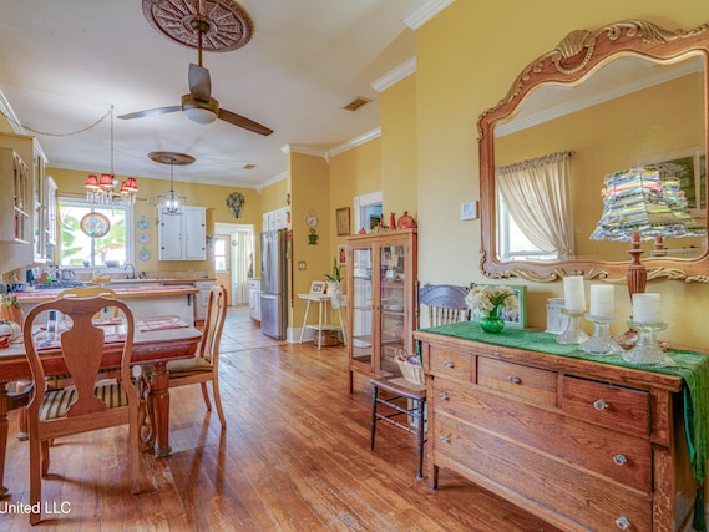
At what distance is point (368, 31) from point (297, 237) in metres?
3.43

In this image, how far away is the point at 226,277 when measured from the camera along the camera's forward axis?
35.4 ft

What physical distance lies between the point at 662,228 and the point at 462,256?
1.17 meters

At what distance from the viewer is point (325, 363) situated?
183 inches

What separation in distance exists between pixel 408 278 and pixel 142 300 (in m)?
3.27

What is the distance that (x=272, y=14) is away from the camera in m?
2.72

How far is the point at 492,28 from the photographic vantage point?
2352 mm

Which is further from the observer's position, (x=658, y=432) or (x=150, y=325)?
(x=150, y=325)

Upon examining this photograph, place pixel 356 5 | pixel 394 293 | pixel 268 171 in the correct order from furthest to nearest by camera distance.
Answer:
pixel 268 171 > pixel 394 293 > pixel 356 5

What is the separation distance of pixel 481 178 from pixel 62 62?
3785 millimetres

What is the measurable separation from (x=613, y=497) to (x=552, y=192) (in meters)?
1.47

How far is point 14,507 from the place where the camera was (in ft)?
6.40

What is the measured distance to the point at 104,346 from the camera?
6.72 ft

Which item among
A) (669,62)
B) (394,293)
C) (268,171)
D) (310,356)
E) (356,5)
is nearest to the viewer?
(669,62)

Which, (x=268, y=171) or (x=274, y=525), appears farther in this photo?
(x=268, y=171)

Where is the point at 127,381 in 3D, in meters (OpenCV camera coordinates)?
(-1.23, 0.63, 2.04)

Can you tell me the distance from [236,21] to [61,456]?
3238mm

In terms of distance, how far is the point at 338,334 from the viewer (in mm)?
5876

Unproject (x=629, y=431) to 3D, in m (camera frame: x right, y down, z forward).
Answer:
(0.97, 0.58, 1.29)

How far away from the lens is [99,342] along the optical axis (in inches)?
75.5

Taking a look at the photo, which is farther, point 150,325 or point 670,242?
point 150,325

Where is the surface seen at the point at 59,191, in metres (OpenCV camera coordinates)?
(-5.29, -1.34, 6.74)

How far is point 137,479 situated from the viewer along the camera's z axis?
6.69 feet
